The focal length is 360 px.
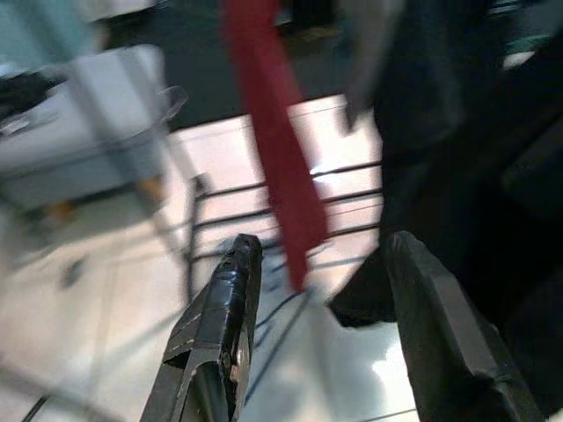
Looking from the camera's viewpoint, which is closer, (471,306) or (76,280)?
(471,306)

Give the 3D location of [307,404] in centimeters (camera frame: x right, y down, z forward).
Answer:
(4.8, 40.6, 72.1)

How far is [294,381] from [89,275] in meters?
0.63

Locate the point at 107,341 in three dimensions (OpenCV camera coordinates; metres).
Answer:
(-0.427, 0.330, 0.858)

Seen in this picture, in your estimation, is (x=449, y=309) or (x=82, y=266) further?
(x=82, y=266)

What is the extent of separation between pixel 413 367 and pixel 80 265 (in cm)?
111.5

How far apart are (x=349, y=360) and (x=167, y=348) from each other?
0.77 m

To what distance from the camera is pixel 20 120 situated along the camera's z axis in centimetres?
88.8

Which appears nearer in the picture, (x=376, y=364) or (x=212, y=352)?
(x=212, y=352)

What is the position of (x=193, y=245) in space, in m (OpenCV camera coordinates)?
(-0.250, 0.111, 0.992)

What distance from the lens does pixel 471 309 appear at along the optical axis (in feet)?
0.23

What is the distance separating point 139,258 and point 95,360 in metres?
0.28

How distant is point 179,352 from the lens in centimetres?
6.5

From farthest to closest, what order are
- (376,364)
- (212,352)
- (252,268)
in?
1. (376,364)
2. (252,268)
3. (212,352)

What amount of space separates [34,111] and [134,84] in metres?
0.25

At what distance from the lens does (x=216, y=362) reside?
62 millimetres

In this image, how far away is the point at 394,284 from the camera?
96 millimetres

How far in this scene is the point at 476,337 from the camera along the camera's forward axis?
66 mm

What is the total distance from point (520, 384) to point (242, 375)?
5.0cm

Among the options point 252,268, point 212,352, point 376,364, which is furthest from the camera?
point 376,364

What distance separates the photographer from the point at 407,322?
3.37 inches

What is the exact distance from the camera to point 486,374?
0.06 meters

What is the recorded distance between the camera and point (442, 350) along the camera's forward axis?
68 millimetres
